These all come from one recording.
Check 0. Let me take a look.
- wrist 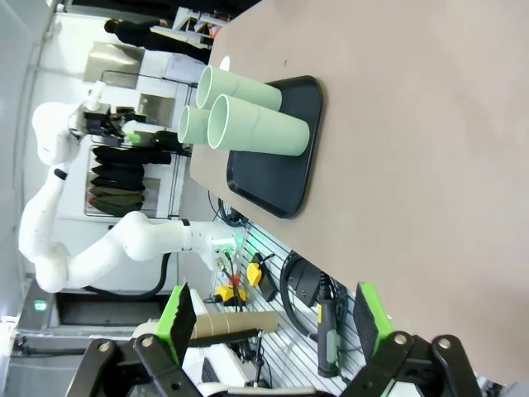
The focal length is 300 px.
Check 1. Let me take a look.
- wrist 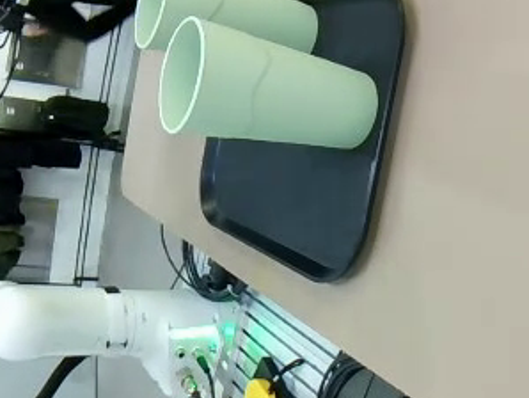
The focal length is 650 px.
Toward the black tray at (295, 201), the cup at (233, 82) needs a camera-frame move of 46 mm to the right, 66 mm down and 180 mm forward.
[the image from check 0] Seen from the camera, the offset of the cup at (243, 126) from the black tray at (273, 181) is 48 mm to the left, 68 mm up and 171 mm back.
